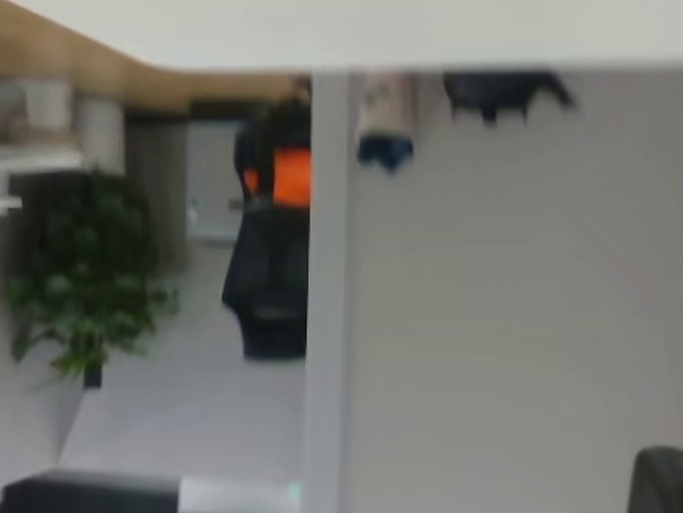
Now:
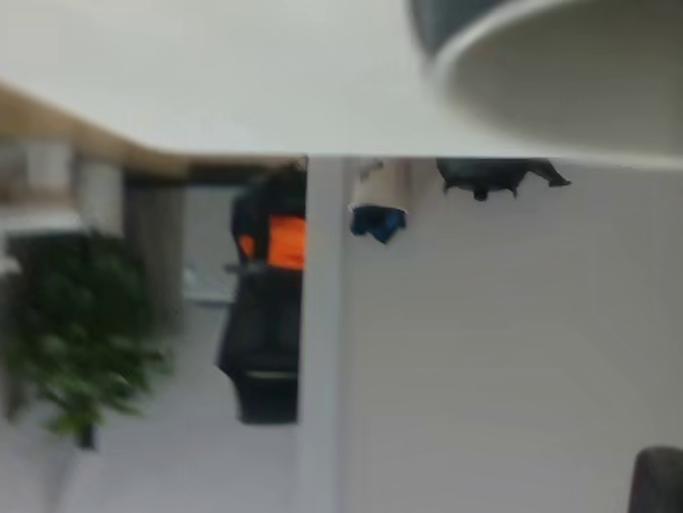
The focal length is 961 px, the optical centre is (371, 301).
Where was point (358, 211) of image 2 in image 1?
[364, 141]
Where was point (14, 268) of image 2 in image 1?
[17, 206]
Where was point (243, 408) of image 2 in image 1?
[248, 346]
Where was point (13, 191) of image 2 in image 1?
[13, 130]
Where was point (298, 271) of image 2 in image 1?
[304, 207]
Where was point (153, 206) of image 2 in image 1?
[155, 145]
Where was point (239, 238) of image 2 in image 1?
[243, 173]
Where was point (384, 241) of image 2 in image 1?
[391, 172]
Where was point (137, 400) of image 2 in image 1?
[143, 339]
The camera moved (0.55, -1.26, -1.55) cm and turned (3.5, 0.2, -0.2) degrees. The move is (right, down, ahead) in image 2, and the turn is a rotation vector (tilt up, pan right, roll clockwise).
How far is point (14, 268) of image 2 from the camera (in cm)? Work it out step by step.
Match in image 1: (17, 206)
Lens distortion: small
With the camera's turn undone = (17, 206) rotated by (-3.5, -0.2, 0.2) degrees = (15, 264)
Shift in y = 264 - 268 = -4 px, too small to triangulate
Depth ~ 474.2 cm
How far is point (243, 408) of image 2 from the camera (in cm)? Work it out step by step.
Match in image 1: (248, 346)
Lens distortion: small
With the camera's turn undone = (248, 346) rotated by (-3.5, -0.2, 0.2) degrees = (244, 405)
Shift in y = 405 - 408 = -3 px, too small to triangulate
Depth ~ 366.7 cm
